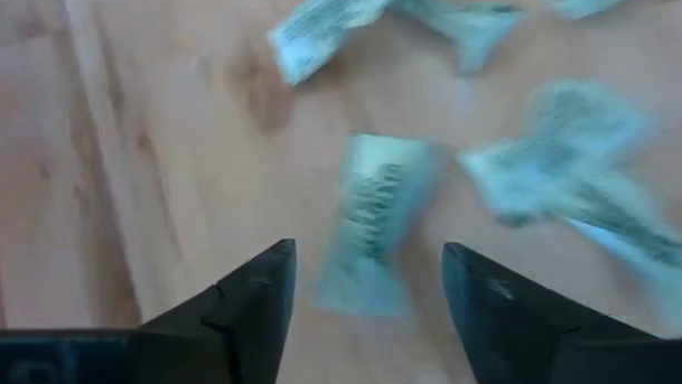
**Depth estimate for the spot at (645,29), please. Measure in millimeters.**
The camera is 142 mm from the spot at (645,29).

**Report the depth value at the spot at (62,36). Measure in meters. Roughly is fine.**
That's 0.15 m.

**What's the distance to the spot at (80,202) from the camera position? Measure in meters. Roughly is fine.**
I'd say 0.13 m.

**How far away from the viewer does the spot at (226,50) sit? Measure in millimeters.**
The spot at (226,50) sits about 146 mm away.

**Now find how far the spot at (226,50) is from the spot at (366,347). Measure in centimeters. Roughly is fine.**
About 12 cm.

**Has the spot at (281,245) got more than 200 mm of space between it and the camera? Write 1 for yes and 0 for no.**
0

